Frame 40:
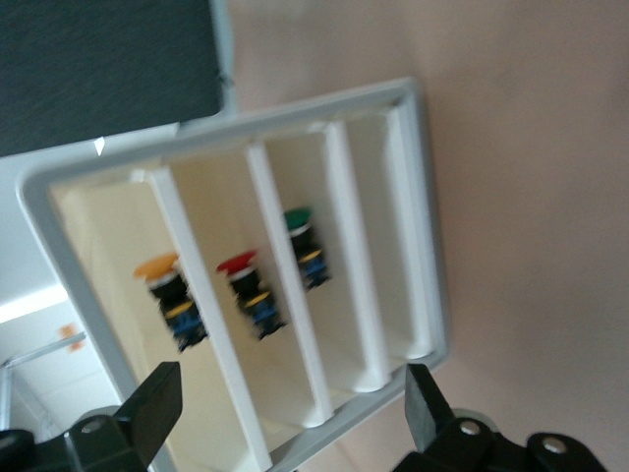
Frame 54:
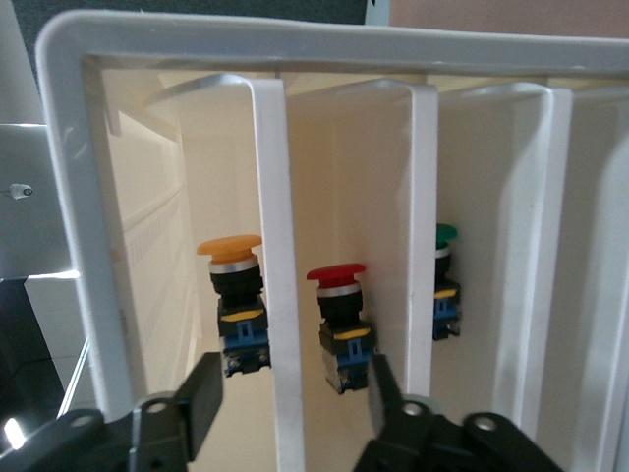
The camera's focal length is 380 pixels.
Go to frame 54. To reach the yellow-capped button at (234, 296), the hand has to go left.
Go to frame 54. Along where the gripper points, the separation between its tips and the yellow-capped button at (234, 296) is 0.06 m.
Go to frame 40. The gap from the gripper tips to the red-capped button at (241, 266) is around 0.20 m.
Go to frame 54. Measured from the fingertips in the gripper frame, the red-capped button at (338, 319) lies 0.02 m to the right, 0.00 m up and 0.08 m forward.
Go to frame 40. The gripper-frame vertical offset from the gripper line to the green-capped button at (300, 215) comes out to 0.07 m up.
